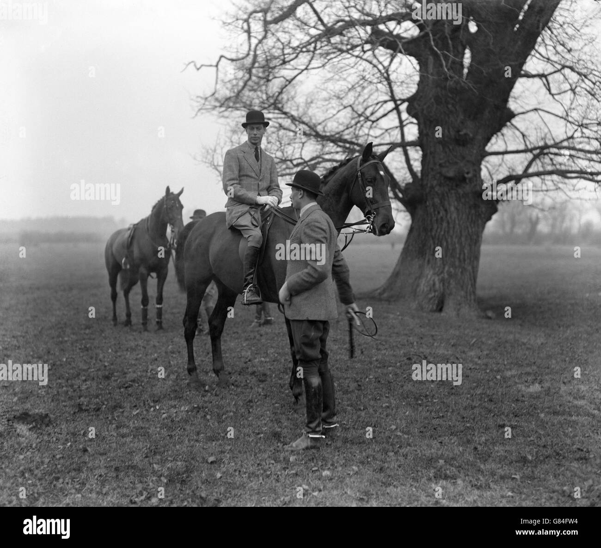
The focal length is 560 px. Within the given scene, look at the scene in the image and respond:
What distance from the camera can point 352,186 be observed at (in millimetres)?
6176

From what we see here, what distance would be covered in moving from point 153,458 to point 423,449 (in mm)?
2644

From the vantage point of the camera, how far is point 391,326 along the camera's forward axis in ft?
39.7

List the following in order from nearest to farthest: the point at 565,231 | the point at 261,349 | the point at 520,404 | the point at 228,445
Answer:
the point at 228,445 < the point at 520,404 < the point at 261,349 < the point at 565,231

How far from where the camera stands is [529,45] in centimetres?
1266

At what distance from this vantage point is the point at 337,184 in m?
6.26

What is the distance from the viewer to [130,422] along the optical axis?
641 centimetres

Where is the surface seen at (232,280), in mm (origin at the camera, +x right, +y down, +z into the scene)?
(-883, 78, 7328)

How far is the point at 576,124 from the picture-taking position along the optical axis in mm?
12164

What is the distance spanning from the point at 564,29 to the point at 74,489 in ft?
40.7

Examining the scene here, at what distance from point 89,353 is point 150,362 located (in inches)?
58.5

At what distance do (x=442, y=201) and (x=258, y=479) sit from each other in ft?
33.2

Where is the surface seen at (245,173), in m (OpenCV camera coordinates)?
(-0.69, -1.27, 7.10)

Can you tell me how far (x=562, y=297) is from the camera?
1695 cm

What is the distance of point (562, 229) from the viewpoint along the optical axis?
2836 centimetres

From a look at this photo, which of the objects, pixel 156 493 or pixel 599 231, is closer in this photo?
pixel 156 493

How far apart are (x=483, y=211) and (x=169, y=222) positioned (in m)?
7.43

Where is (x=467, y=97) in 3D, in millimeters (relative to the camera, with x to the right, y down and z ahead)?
(3935, -4170, 13273)

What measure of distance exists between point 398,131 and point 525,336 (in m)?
6.29

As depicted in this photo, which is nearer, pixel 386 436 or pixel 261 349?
pixel 386 436

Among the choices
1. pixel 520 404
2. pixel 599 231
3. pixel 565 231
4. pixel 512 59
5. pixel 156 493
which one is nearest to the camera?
pixel 156 493

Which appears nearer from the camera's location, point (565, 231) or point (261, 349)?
point (261, 349)

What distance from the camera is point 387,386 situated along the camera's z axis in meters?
7.77
